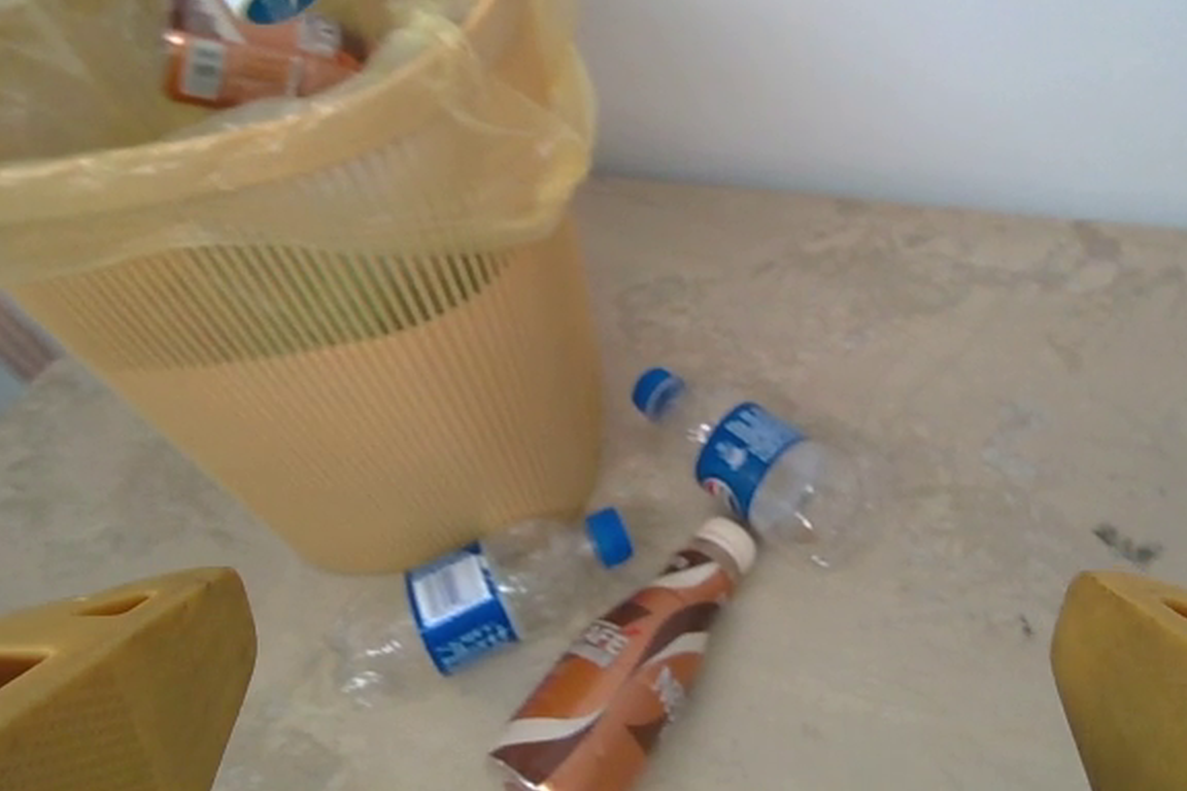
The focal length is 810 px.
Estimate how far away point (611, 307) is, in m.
0.610
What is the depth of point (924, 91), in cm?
58.8
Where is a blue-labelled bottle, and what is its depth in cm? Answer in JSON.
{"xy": [782, 480], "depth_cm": 41.6}
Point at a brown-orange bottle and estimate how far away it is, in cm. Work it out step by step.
Position in the image: (571, 752)
Endpoints: (582, 634), (684, 702)
Size in the image = sqrt((684 - 582)^2 + (702 - 634)^2) = 123 px
Actual size: about 5.5 cm
Distance from the camera = focal length * actual size / size in the image = 810 * 5.5 / 123 = 36.2 cm
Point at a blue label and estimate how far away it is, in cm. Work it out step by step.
Position in the image: (749, 439)
Endpoints: (713, 496), (771, 416)
Size in the image = sqrt((771 - 713)^2 + (496 - 416)^2) = 99 px
Actual size: about 5.4 cm
Distance from the camera = focal length * actual size / size in the image = 810 * 5.4 / 99 = 44.2 cm
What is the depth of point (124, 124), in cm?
41.8
